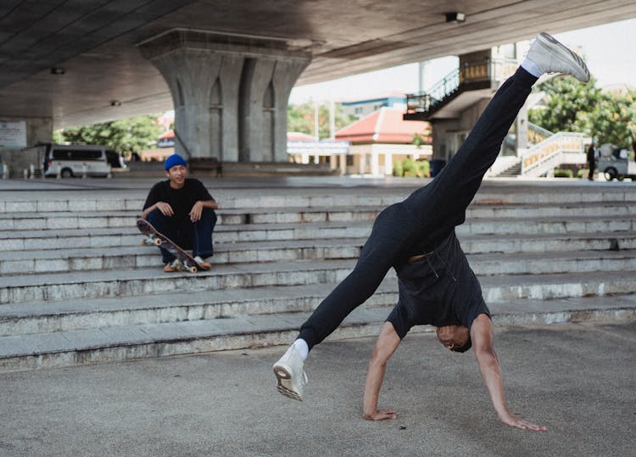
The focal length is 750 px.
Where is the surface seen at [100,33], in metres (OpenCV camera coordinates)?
(-6.81, -6.11, 23.56)

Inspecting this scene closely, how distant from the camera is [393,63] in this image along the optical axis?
32.3m

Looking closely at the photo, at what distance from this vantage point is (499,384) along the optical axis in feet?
13.7

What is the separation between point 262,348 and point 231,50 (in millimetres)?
21032

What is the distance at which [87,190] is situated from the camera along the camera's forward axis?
13.6 m

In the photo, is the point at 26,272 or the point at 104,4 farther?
the point at 104,4

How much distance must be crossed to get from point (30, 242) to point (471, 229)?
577cm

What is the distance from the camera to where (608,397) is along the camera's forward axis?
496 cm

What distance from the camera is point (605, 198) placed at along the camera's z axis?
13258mm

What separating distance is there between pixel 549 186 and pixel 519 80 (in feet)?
44.7

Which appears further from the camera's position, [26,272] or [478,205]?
[478,205]

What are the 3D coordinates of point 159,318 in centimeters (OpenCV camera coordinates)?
(-143, 81, 679)

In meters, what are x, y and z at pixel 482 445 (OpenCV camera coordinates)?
(0.89, 1.17, 4.06)

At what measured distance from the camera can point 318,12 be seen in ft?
71.1

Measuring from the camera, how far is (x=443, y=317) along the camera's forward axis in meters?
4.24

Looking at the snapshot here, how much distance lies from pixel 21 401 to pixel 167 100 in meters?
44.1

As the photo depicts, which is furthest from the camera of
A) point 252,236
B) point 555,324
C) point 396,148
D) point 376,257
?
point 396,148

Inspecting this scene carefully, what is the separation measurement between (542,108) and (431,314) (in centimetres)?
5152

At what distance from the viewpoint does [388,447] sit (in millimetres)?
4035

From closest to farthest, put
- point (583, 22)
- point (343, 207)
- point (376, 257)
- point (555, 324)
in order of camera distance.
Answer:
point (376, 257) → point (555, 324) → point (343, 207) → point (583, 22)

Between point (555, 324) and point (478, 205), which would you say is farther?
point (478, 205)

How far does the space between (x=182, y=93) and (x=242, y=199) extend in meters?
16.7

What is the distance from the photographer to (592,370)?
18.6 feet
